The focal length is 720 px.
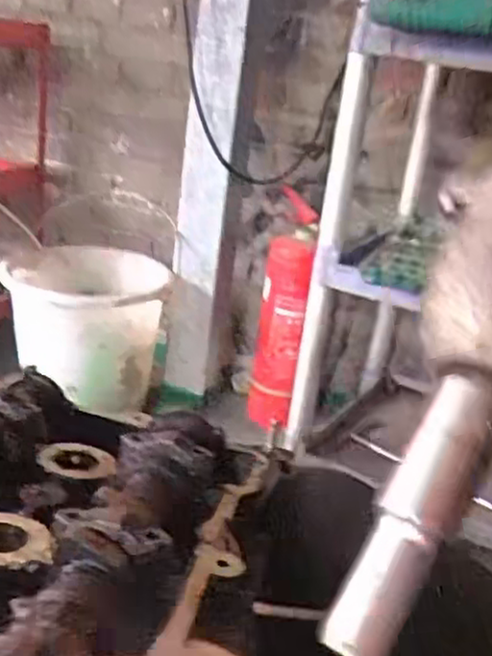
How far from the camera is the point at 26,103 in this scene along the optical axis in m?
1.854

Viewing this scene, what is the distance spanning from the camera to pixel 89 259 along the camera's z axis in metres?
1.662

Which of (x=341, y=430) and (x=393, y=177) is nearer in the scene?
(x=341, y=430)

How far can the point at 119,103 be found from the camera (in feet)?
5.834

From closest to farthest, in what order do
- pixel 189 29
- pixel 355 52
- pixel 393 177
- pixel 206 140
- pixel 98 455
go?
pixel 98 455
pixel 355 52
pixel 206 140
pixel 393 177
pixel 189 29

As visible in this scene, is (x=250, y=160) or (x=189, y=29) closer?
(x=250, y=160)

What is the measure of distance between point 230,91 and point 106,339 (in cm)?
70.0

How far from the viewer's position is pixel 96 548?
0.271 metres

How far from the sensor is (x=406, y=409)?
1556 mm

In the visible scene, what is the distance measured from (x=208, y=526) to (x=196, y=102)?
4.671 feet

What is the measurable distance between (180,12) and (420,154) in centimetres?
95.6

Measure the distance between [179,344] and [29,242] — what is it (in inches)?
17.94

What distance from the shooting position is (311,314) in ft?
4.330

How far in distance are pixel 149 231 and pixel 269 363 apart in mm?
599

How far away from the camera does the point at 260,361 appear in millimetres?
1660

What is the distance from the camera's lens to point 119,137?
1859mm

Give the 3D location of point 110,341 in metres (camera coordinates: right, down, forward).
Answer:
(-0.280, 0.029, 1.468)

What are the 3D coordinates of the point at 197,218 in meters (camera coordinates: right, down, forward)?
(-0.115, -0.254, 1.695)

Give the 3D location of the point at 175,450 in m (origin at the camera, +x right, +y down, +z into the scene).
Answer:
(-0.036, 0.063, 0.368)

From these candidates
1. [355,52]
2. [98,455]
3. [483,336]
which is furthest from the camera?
[355,52]

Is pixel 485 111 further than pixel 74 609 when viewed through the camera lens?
Yes

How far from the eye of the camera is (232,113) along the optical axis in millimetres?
1751

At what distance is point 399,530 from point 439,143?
1.578m
